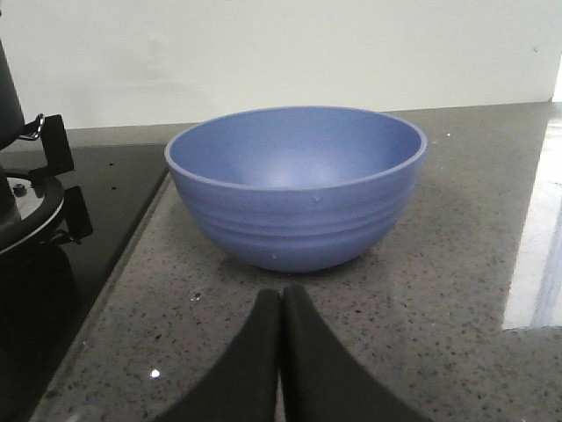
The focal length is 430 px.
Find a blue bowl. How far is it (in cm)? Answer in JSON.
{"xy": [320, 200], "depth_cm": 19.0}
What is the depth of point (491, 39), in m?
0.571
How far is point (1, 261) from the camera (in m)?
0.274
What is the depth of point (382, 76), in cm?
58.3
